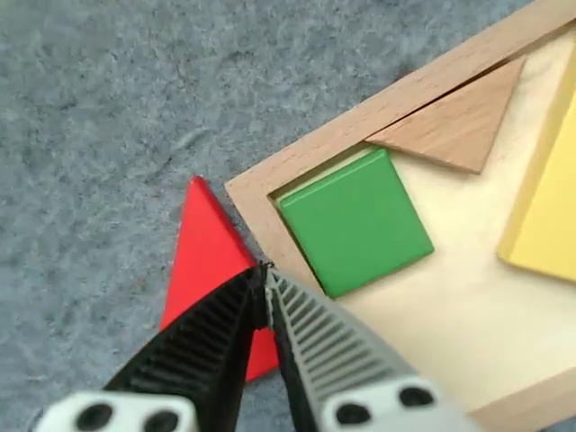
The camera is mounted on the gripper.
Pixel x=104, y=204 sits 140 mm from the camera.
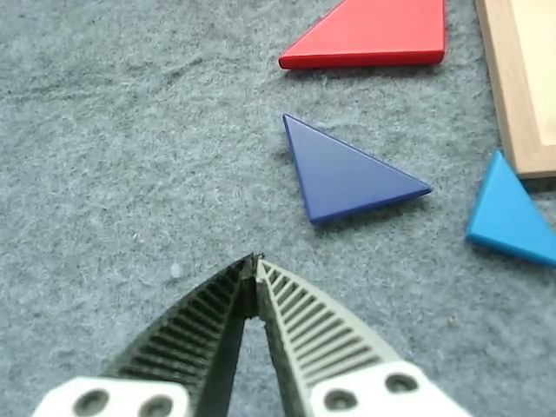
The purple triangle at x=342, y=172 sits 150 mm from the camera.
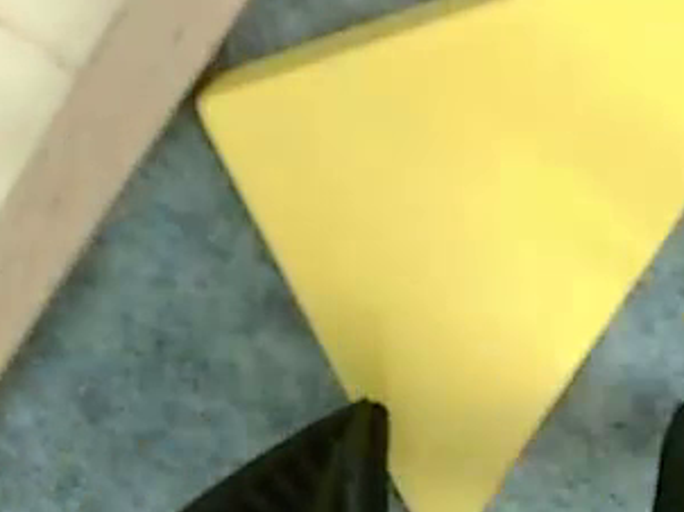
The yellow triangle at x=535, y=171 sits 101 mm from the camera.
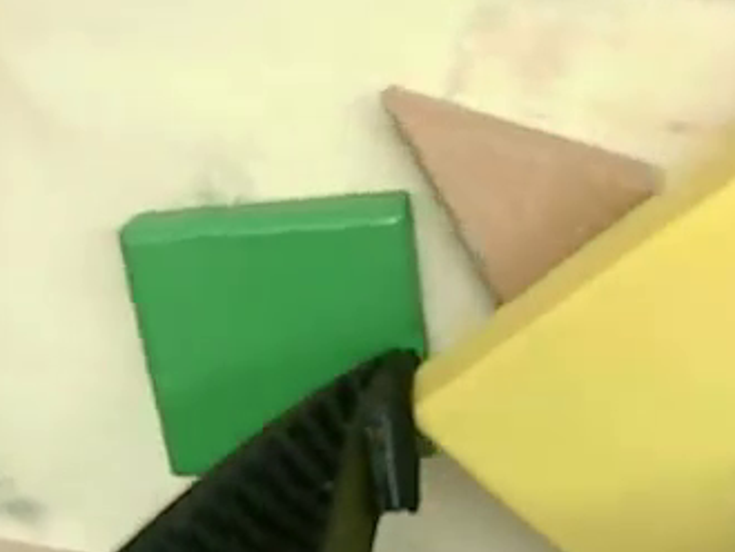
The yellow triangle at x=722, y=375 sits 101 mm from the camera.
